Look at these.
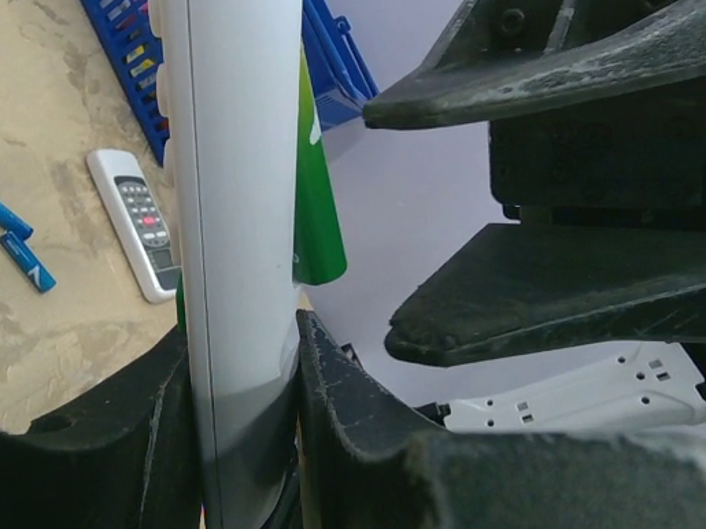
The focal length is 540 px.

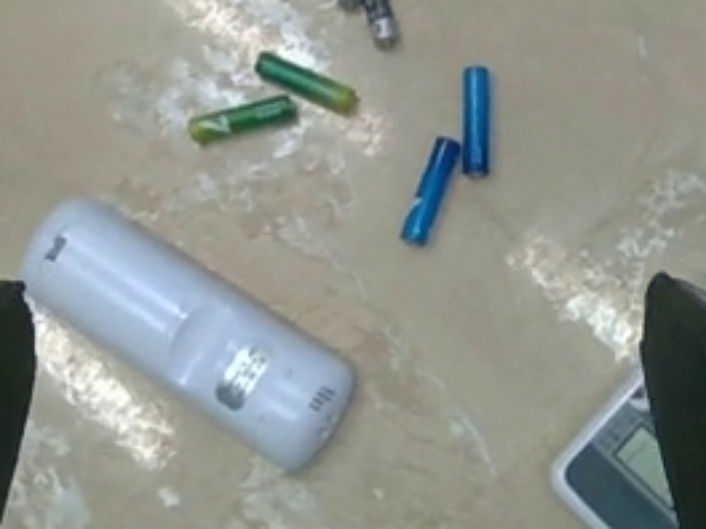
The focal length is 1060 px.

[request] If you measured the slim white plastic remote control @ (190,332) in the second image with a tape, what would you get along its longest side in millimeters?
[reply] 141 mm
